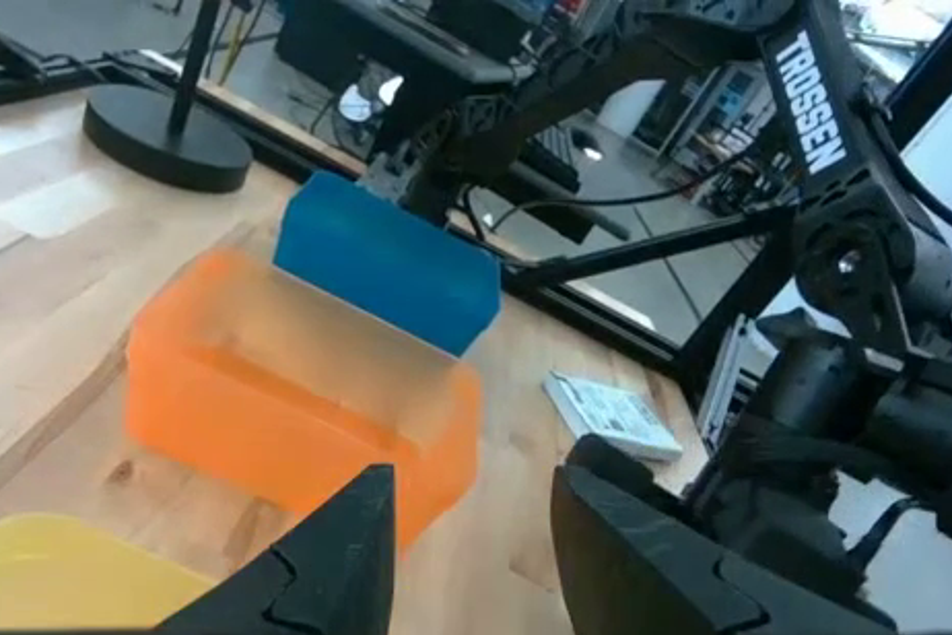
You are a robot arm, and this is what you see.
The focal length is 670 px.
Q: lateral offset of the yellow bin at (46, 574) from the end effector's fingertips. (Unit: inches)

Roughly 6 inches left.

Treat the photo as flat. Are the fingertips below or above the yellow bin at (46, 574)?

The fingertips appear above the yellow bin at (46, 574) in the photo.

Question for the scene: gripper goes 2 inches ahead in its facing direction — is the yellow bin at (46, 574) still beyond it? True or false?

True

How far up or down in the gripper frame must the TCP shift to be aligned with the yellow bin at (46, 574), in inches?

Should be 4 inches down.

